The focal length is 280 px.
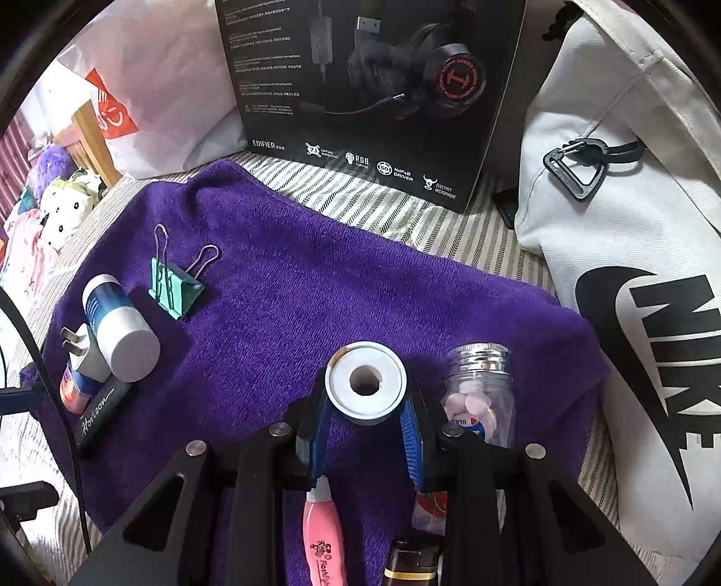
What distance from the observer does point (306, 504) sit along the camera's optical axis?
9.3 centimetres

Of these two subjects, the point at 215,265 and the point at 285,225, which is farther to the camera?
the point at 215,265

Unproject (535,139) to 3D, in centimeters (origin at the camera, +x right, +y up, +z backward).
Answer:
(9.9, 9.7, -11.8)

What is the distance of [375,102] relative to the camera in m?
0.14

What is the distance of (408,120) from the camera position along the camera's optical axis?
5.60 inches

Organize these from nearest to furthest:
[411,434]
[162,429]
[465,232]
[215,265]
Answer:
[411,434], [162,429], [215,265], [465,232]

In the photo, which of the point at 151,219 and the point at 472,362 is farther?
the point at 151,219

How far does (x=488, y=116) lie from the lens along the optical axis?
0.12 meters

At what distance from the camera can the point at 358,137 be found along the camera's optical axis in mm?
170

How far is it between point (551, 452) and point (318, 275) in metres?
0.15

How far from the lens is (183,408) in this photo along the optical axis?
0.12 m

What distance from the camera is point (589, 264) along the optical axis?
103 millimetres

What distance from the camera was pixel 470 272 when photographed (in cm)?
11.8

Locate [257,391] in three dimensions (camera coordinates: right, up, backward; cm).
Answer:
(-5.3, -4.1, -12.3)

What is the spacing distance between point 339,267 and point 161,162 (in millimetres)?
236

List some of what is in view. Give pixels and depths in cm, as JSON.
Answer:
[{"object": "white tape roll", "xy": [366, 382], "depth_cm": 10.7}, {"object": "purple towel", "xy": [293, 289], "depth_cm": 14.8}, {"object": "pill bottle", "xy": [480, 397], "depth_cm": 9.2}]

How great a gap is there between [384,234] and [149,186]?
0.20 m

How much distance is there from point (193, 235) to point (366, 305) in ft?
0.43
